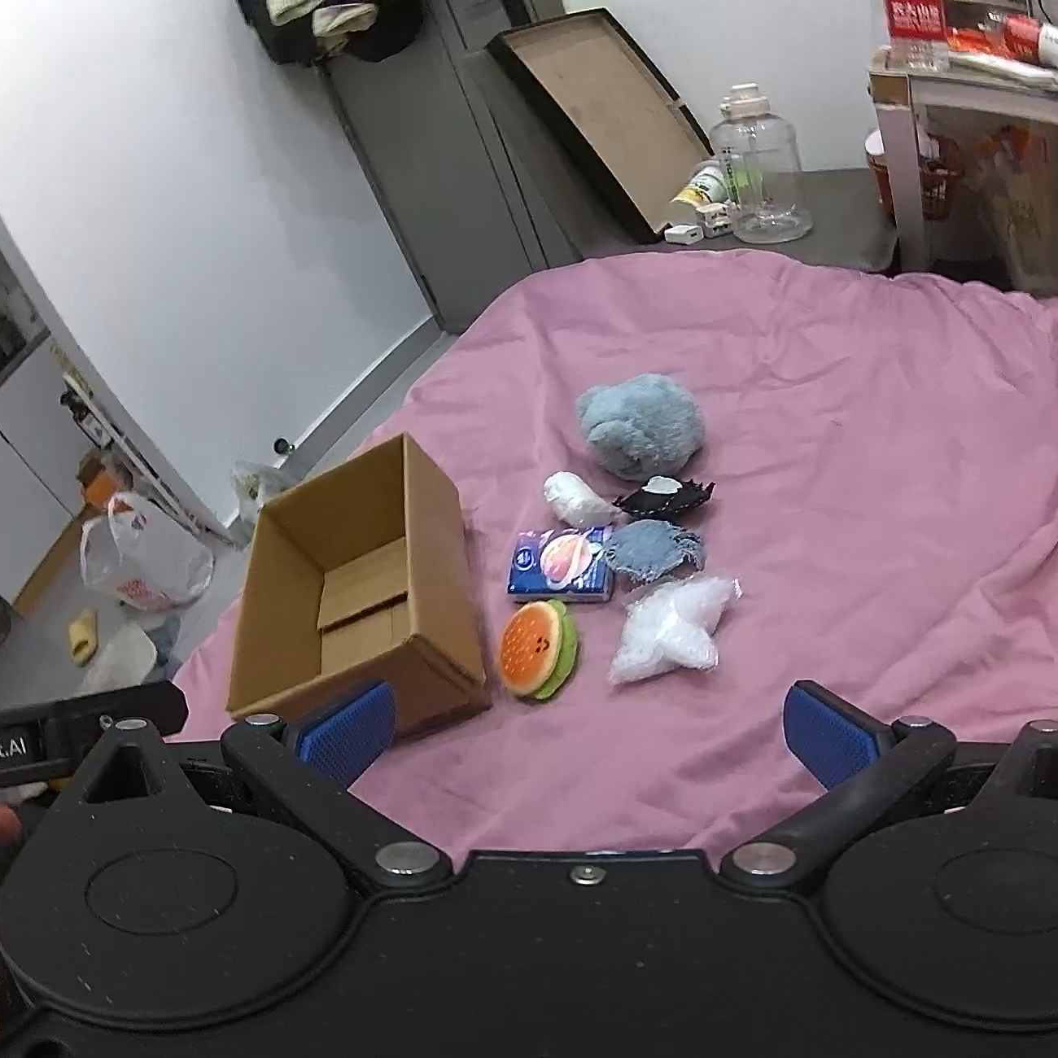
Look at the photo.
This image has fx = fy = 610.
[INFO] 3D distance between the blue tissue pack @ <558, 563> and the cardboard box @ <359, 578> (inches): 7.5
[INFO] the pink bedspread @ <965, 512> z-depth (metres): 0.338
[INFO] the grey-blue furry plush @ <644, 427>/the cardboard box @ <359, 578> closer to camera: grey-blue furry plush
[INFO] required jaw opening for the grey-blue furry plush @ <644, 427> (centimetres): 8.6
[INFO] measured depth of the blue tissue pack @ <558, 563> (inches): 15.9
